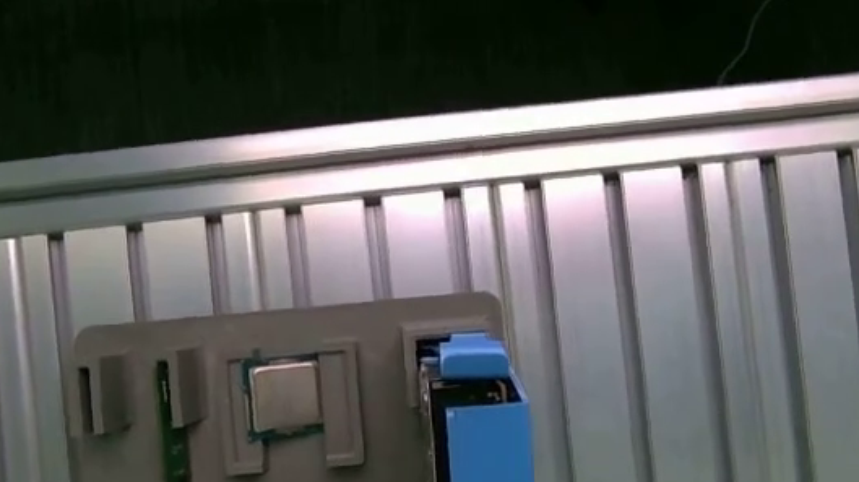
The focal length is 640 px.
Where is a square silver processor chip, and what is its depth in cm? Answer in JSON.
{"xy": [284, 388], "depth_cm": 29.9}
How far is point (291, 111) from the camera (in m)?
1.15
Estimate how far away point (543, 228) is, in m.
0.32
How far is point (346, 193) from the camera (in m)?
0.32
